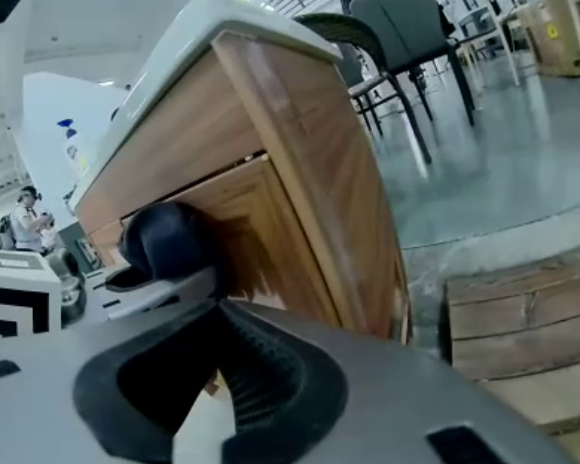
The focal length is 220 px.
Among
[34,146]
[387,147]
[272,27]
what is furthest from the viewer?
[34,146]

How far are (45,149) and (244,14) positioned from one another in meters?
3.88

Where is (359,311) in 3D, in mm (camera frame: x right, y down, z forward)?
(56, 63, 184)

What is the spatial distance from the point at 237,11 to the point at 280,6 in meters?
6.42

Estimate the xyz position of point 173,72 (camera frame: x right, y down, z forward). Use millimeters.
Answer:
(-68, -100, 104)

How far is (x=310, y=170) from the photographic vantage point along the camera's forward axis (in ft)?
0.45

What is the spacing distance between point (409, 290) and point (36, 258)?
0.73 metres

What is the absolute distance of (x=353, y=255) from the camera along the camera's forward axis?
18.3 cm

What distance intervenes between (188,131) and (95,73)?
6.63 meters

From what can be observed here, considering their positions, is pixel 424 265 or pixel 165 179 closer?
pixel 165 179

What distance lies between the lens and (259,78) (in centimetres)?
10.9

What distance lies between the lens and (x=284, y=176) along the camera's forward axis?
12.9cm

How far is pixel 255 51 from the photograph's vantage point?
110mm

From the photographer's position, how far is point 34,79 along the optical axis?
59.54 inches

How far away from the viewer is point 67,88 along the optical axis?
2.05 m

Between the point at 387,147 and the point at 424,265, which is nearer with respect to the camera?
the point at 424,265

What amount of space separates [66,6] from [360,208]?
20.256 ft

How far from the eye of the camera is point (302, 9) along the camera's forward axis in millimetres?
3822

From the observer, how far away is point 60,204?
6.598 feet

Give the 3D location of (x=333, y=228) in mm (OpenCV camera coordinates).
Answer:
(29, -2, 155)

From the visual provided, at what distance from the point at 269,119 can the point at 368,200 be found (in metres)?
0.20

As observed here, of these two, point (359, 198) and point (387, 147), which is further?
point (387, 147)

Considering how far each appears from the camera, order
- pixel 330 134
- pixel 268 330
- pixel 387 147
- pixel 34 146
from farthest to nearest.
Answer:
pixel 34 146 > pixel 387 147 > pixel 330 134 > pixel 268 330
